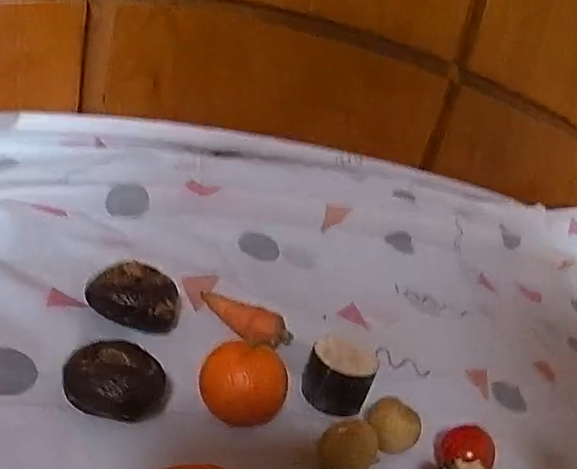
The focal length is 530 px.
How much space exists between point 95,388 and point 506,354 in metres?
0.303

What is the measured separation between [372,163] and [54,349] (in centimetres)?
43.2

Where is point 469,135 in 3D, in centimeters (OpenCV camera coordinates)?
(22.8, -13.4, 63.4)

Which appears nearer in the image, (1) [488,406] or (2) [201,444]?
(2) [201,444]

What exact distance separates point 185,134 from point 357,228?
19.0 centimetres

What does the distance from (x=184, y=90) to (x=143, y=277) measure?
29.9 cm

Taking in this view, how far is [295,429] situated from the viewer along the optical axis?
23.4 cm

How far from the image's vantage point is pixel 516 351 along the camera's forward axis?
1.254ft

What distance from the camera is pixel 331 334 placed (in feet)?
1.039

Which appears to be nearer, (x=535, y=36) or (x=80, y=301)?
(x=80, y=301)

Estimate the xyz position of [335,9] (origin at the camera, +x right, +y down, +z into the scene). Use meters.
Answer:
(0.058, -0.235, 0.515)

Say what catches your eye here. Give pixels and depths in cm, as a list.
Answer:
- small carrot [246, 319]: 28.5 cm

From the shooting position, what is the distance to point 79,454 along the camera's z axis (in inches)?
7.06

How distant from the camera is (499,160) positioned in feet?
2.179

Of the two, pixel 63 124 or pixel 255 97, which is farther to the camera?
pixel 255 97

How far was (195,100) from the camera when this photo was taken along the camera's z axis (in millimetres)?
518

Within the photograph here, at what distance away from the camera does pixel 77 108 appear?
48.2cm

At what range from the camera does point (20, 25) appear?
425mm
